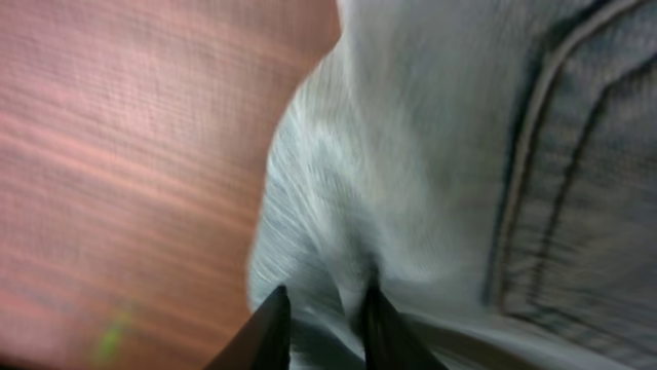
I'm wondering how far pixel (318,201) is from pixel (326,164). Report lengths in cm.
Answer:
1.3 cm
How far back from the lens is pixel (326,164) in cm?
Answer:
9.2 cm
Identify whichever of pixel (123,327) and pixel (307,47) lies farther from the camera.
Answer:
pixel (123,327)
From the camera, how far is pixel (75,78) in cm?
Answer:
9.0 cm
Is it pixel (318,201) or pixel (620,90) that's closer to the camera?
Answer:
pixel (620,90)
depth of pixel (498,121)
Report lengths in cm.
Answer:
8.0 cm
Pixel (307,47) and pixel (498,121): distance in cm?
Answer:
4.9 cm
